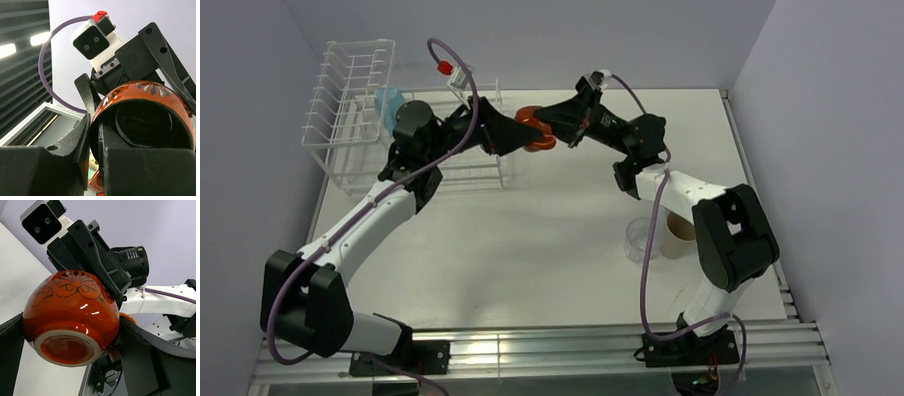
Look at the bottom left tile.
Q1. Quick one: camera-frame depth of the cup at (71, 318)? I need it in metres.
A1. The depth is 0.107 m.

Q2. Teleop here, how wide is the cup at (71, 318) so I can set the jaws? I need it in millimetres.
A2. Roughly 75 mm.

